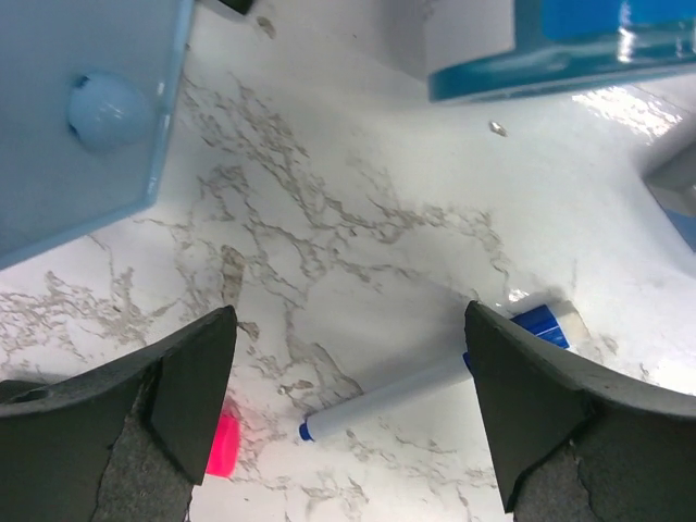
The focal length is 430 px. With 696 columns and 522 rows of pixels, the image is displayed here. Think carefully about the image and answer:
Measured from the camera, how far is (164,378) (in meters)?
0.094

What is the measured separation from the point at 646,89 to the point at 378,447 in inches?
6.15

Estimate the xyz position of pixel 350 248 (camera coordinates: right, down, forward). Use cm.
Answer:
(-0.1, -0.5, 15.0)

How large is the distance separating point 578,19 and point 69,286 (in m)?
0.187

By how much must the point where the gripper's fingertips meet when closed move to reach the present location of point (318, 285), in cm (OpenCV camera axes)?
(-1.2, -1.0, 0.6)

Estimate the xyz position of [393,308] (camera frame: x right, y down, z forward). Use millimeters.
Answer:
(14, 17, 155)

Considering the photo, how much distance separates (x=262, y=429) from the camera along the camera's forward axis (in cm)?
17.8

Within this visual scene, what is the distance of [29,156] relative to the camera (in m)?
0.094

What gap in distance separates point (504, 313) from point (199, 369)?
0.102 metres

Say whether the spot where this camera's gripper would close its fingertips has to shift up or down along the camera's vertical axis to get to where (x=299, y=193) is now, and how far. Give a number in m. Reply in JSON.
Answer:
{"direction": "up", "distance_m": 0.042}

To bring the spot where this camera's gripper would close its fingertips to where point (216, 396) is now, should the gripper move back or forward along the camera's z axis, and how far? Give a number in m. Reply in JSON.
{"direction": "back", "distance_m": 0.020}

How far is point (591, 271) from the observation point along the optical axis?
143mm

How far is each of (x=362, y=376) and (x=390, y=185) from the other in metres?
0.074

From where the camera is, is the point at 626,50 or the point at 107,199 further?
the point at 107,199

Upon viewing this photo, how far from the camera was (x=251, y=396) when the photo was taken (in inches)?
6.84

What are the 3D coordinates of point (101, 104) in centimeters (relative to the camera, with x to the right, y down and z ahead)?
(-6.1, -3.8, 10.1)

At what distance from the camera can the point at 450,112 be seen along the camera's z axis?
0.437 feet

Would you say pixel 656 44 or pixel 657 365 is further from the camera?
pixel 657 365

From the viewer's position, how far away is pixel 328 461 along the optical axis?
179mm

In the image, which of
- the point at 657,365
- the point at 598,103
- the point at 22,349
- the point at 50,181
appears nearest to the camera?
the point at 50,181

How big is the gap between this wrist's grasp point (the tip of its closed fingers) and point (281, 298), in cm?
2.8

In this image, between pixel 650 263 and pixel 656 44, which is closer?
pixel 656 44

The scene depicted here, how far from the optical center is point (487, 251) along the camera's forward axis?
145mm

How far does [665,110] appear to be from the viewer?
0.413ft

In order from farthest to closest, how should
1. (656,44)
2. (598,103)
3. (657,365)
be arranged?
(657,365) → (598,103) → (656,44)

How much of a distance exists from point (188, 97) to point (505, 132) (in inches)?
4.07

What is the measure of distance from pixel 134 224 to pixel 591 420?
154mm
